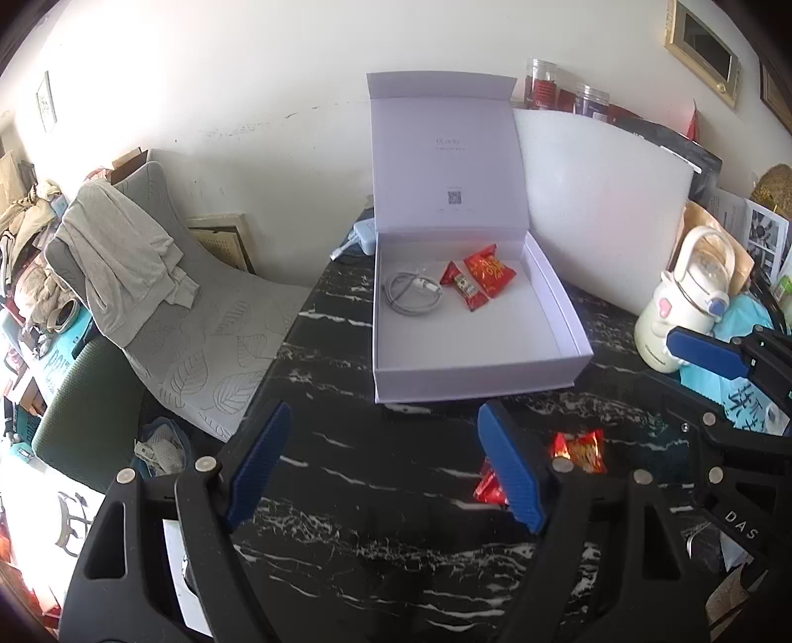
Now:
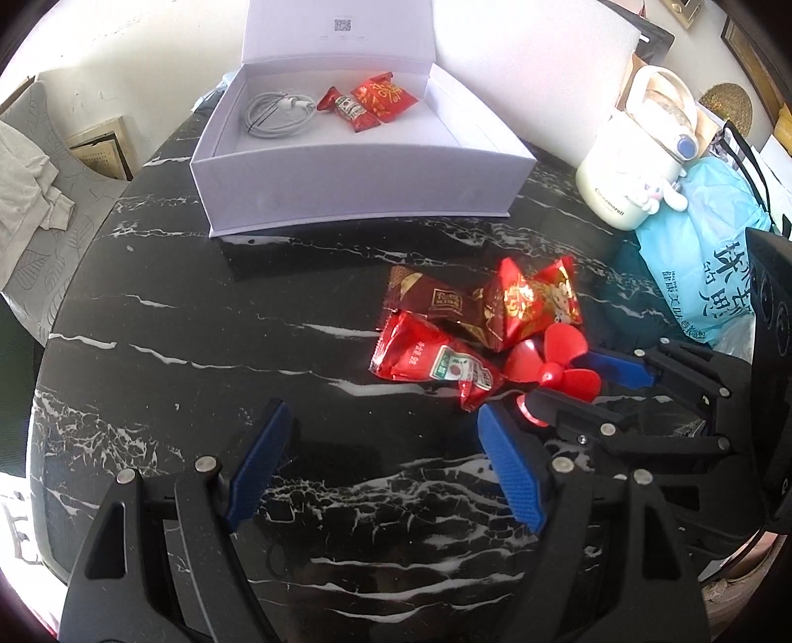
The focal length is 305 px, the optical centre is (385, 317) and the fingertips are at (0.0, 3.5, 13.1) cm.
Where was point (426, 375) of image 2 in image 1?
[503, 501]
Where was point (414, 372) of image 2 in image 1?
[497, 499]
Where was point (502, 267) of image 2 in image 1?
[558, 438]
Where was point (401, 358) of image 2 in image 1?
[491, 491]
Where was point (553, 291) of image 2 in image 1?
[587, 450]
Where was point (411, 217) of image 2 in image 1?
[507, 395]
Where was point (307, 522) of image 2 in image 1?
[426, 571]
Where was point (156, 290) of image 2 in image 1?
[336, 433]
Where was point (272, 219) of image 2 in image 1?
[420, 397]
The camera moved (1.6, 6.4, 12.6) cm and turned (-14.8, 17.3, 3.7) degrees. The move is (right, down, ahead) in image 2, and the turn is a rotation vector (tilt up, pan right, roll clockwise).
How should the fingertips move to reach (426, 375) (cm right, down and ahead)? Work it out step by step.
Same point in image 1: (503, 501)
Lens distortion: too large to triangulate
Depth ~ 13.9 cm
Right of the camera = (x - centre x) * depth / focal length = (426 - 385) * 13.9 / 305 = 1.9 cm
Down from the camera = (y - centre y) * depth / focal length = (375 - 317) * 13.9 / 305 = 2.6 cm
Offset = (right, down, depth) - fingertips = (1.9, 2.6, 13.9) - (0.0, 3.5, 13.1) = (1.9, -0.9, 0.8) cm
Would the fingertips close on that exact spot? maybe
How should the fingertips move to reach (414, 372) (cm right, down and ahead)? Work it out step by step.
Same point in image 1: (497, 499)
Lens distortion: too large to triangulate
Depth ~ 14.0 cm
Right of the camera = (x - centre x) * depth / focal length = (414 - 385) * 14.0 / 305 = 1.3 cm
Down from the camera = (y - centre y) * depth / focal length = (372 - 317) * 14.0 / 305 = 2.5 cm
Offset = (right, down, depth) - fingertips = (1.3, 2.5, 14.0) - (0.0, 3.5, 13.1) = (1.3, -1.0, 0.9) cm
Would the fingertips close on that exact spot? maybe
